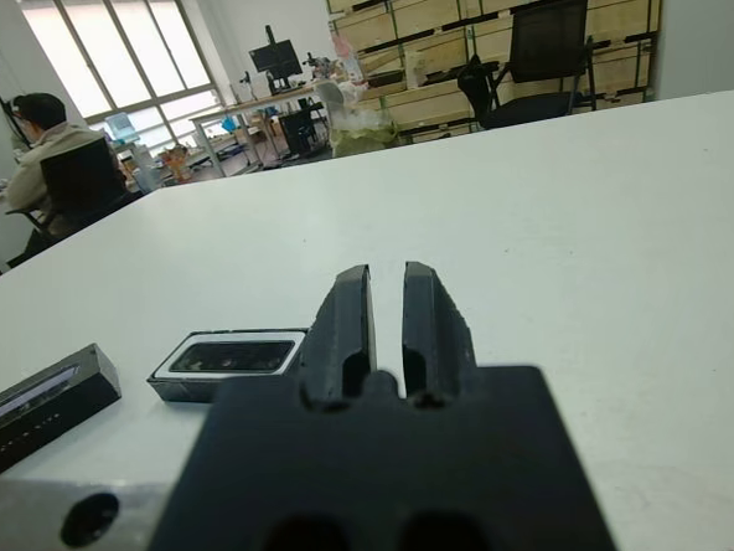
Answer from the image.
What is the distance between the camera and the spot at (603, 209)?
That's 0.32 m.
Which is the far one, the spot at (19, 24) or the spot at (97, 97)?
The spot at (97, 97) is the farther one.
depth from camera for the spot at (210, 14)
Maybe 4.29 m.
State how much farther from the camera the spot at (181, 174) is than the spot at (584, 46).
2.12 m.
